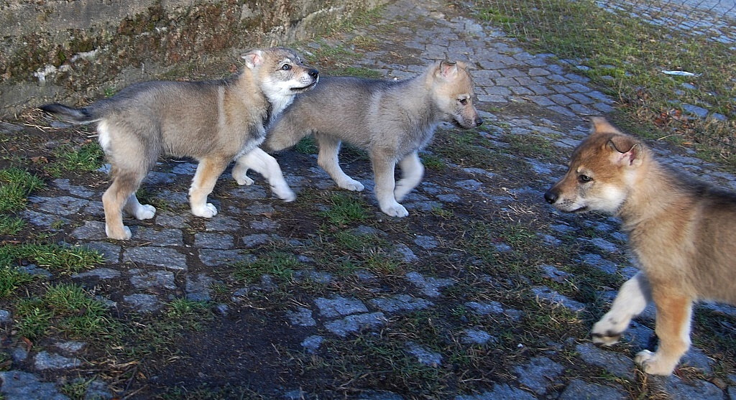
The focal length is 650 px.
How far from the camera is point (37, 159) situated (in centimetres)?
491

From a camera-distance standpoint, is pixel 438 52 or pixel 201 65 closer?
pixel 201 65

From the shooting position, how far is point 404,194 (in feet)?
17.4

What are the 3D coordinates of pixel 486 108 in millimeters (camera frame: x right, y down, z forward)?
(1418, -1088, 7797)

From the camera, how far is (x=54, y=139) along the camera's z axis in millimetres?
5320

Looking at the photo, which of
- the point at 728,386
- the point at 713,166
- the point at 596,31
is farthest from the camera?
the point at 596,31

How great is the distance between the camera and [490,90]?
8500 millimetres

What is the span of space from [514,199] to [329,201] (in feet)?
5.28

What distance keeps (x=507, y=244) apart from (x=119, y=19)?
13.7 ft

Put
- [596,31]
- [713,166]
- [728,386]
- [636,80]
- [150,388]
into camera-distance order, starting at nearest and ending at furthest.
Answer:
[150,388], [728,386], [713,166], [636,80], [596,31]

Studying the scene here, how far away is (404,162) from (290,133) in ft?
3.13

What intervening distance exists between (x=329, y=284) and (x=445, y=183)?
2.11m

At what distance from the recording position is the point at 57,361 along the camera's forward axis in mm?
2990

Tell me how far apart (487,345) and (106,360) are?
6.39ft

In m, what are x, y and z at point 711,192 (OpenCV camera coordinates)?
(1.91, -0.04, 3.64)

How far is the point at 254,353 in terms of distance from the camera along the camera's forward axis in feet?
10.6

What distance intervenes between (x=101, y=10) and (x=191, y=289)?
3.48 m

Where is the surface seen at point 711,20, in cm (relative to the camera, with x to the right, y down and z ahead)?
(672, -351, 1278)

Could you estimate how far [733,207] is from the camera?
137 inches

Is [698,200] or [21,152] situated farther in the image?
[21,152]

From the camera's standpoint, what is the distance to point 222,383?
9.84 feet

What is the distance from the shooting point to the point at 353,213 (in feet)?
16.0

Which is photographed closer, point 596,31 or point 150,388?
point 150,388
